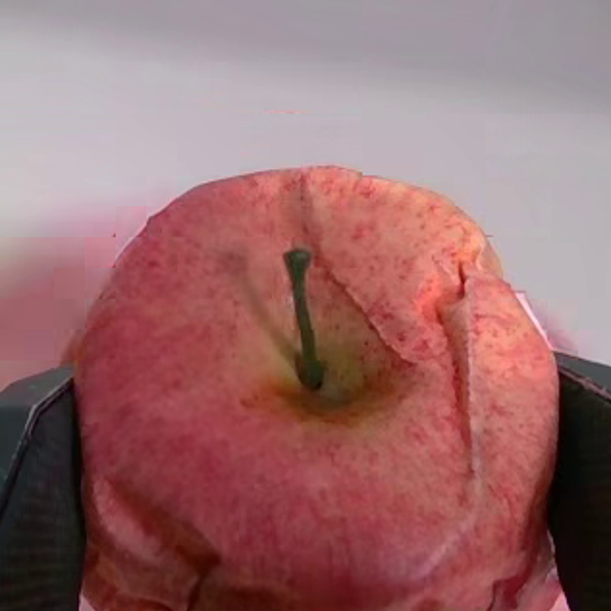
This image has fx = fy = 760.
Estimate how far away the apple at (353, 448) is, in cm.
8.2
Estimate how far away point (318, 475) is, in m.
0.075
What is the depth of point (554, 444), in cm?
8.3
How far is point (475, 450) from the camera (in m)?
0.077
